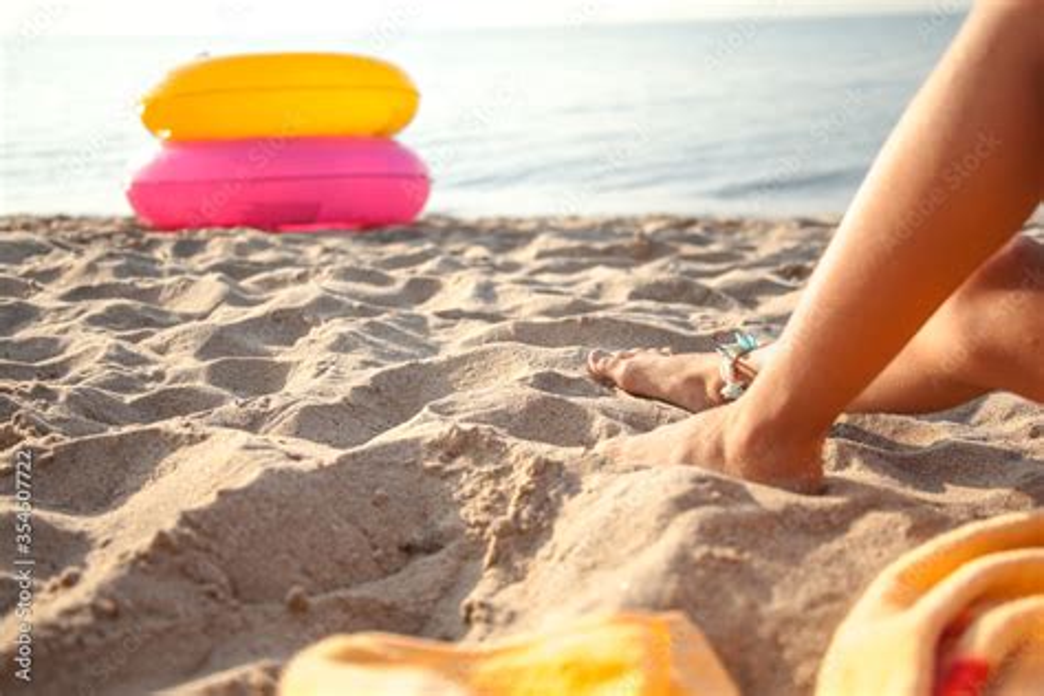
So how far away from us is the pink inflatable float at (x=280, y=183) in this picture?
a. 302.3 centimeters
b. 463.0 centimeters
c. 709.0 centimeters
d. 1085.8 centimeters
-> b.
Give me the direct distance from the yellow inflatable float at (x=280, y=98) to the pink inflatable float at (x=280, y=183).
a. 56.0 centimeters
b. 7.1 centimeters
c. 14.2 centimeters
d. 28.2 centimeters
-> d.
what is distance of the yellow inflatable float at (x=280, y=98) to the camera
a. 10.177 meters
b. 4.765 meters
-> b.
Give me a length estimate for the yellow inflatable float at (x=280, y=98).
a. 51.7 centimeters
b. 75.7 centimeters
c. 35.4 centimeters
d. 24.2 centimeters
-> b.
